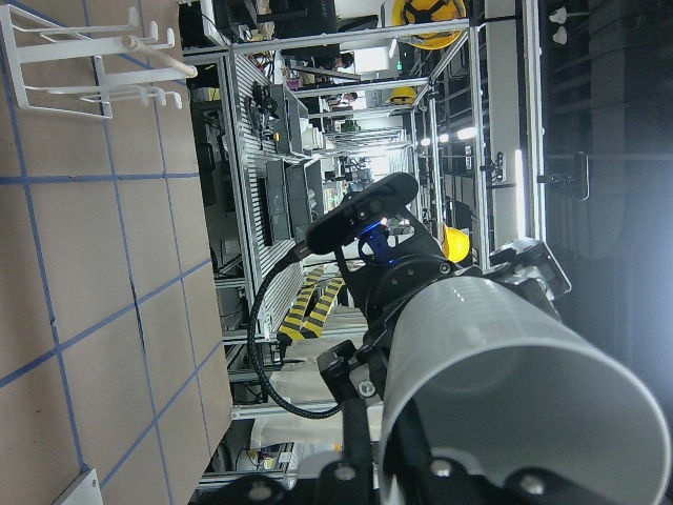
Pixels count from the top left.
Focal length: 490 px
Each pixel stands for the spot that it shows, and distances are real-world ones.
How distant is the spot at pixel (61,190) from the spot at pixel (93,234)? Answer: 100 mm
How distant is the spot at pixel (245,89) from the spot at pixel (315,247)? Answer: 1837 mm
How distant is the spot at pixel (250,148) from the spot at pixel (419,465)? Answer: 1983 mm
Which of the spot at pixel (419,465) and the spot at pixel (250,148) is at the greater distance from the camera? Answer: The spot at pixel (250,148)
the depth at the spot at pixel (245,89)? Answer: 2002 mm
Depth comparison between the spot at pixel (268,190) and the spot at pixel (61,190): which is farther? Answer: The spot at pixel (268,190)
The spot at pixel (93,234) or the spot at pixel (315,247), farther from camera? Answer: The spot at pixel (93,234)
